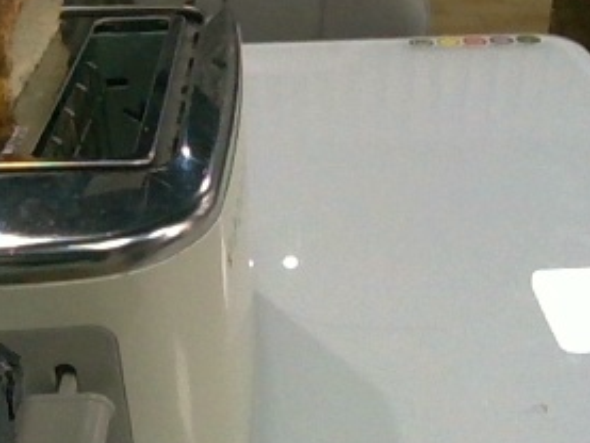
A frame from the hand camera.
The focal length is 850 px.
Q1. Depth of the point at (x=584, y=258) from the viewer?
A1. 0.565 m

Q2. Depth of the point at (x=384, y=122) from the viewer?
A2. 0.725 m

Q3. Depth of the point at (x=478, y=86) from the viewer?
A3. 0.780 m

